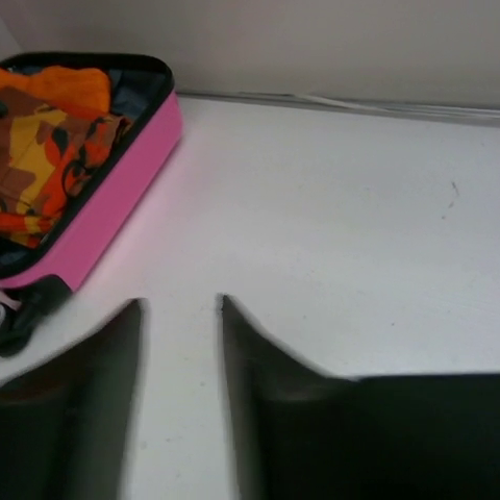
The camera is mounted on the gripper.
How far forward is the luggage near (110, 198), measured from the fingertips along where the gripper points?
31.0 cm
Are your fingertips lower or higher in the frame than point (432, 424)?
higher
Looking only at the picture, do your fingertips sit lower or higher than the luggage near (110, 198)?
lower
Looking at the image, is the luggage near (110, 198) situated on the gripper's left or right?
left
